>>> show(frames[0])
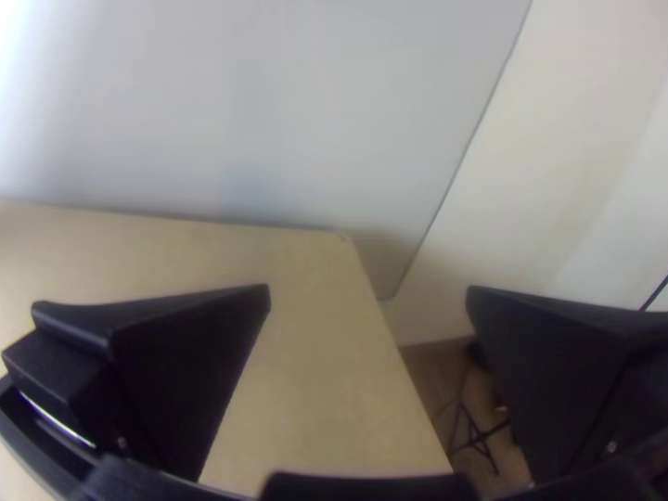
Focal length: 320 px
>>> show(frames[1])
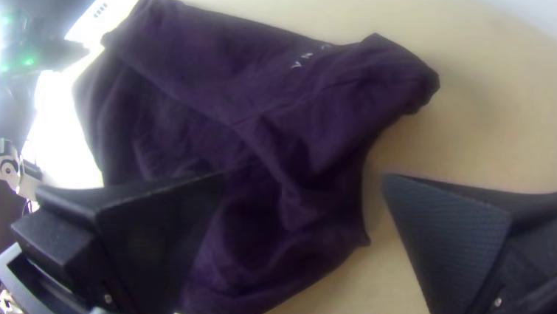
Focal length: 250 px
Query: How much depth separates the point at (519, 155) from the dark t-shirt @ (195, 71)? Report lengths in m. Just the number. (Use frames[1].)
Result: 0.118
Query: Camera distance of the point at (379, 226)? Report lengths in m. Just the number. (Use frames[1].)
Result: 0.198
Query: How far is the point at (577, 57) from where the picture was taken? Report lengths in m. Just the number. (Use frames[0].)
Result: 0.581
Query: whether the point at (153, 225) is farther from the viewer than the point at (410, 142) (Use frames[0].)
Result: No
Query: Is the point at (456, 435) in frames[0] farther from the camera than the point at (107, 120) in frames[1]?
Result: Yes
